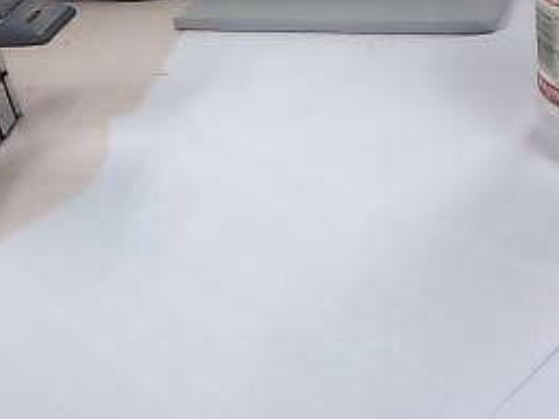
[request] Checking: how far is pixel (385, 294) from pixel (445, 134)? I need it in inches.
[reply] 4 inches
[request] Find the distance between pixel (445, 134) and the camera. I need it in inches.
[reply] 16 inches
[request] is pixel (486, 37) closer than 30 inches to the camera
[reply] yes
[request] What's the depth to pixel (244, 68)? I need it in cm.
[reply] 50 centimetres
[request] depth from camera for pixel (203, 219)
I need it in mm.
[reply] 395 millimetres
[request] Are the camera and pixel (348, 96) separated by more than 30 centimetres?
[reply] yes
